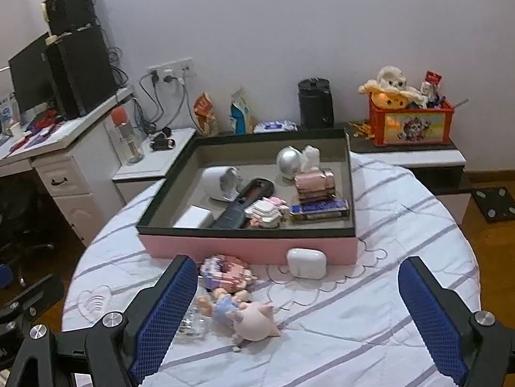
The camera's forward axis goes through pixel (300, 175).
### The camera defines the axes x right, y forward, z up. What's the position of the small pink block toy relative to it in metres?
-0.082, 0.325, -0.105

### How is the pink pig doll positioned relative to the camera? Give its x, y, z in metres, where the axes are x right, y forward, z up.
-0.039, 0.247, -0.128

